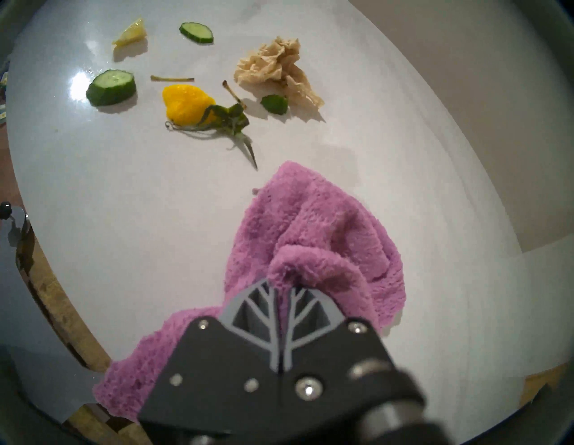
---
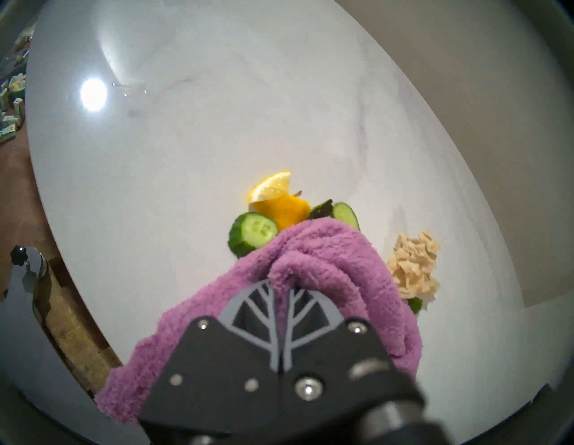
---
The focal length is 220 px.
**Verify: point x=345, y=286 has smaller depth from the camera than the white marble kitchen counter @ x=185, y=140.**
Yes

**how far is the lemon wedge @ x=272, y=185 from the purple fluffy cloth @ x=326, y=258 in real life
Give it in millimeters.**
49

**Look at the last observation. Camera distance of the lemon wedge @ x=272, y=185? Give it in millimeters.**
122

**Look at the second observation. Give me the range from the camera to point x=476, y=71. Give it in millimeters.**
553

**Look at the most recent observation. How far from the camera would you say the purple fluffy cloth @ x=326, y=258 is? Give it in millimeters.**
104

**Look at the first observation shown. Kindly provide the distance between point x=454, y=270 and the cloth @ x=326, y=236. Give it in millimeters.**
227

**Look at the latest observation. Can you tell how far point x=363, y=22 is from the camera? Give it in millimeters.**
696

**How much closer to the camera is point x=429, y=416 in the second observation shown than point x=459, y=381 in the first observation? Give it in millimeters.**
31

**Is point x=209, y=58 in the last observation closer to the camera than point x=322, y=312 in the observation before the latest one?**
No

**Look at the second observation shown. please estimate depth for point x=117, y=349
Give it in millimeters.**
72

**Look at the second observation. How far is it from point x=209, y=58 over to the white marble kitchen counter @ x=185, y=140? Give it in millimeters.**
92

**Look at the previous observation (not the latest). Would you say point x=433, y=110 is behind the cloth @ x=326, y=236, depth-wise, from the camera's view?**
Yes

